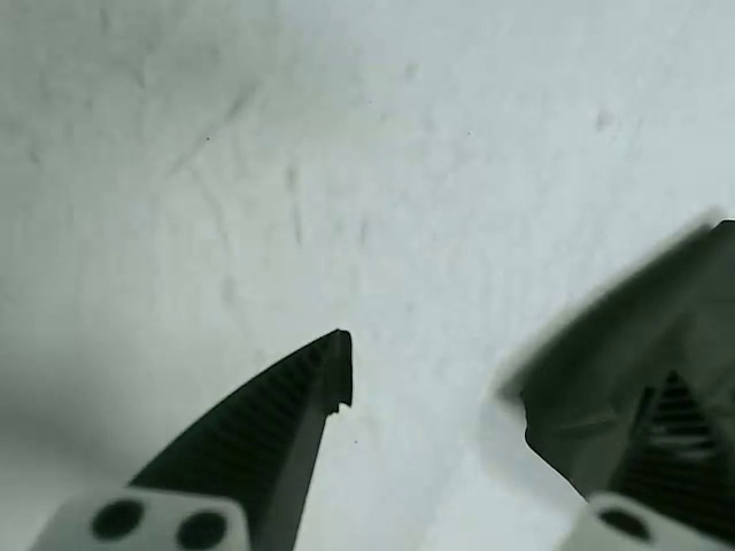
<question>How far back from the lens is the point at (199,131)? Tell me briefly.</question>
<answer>The depth of the point at (199,131) is 23.6 cm.</answer>
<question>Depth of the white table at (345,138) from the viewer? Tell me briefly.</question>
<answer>The white table at (345,138) lies at roughly 24.1 cm from the camera.</answer>
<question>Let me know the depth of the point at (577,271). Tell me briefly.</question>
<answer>The distance between the lens and the point at (577,271) is 26.0 cm.</answer>
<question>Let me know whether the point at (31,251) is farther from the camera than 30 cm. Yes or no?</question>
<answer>No</answer>
